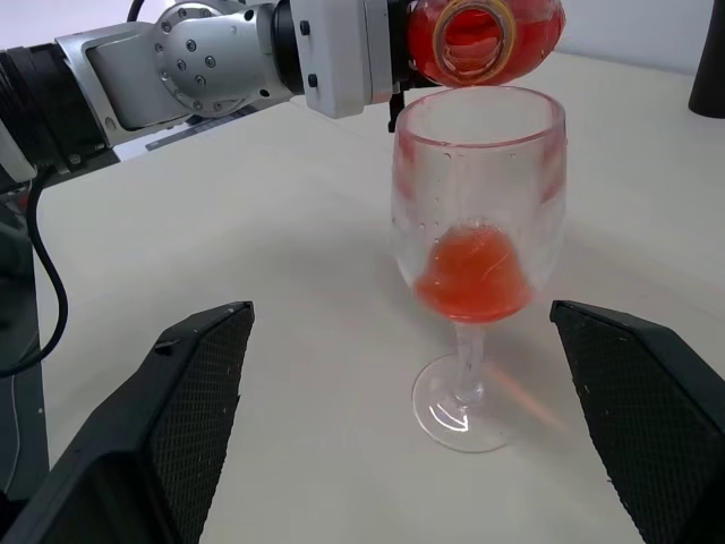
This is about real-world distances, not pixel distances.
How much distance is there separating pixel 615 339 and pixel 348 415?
0.226 m

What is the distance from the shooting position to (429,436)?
0.872 feet

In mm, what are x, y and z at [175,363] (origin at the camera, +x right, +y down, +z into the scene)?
(-28, 14, 70)

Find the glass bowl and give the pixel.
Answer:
(476, 279)

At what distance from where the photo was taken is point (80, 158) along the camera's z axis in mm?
248

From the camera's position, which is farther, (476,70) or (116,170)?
(116,170)

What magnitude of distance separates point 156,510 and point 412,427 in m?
0.229

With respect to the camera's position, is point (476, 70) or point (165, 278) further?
point (165, 278)

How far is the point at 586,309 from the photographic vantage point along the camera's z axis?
9.2 cm

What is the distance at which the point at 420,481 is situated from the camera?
9.77 inches

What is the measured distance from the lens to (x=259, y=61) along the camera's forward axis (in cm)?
22.9

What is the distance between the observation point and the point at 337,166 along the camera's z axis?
1.753ft

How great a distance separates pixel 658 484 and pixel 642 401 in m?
0.012

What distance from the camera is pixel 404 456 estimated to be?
0.260 metres

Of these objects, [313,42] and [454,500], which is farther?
[454,500]

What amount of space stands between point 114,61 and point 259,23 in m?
0.084

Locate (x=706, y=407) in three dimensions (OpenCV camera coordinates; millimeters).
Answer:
(49, 19, 61)

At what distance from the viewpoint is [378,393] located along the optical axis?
29.4 cm
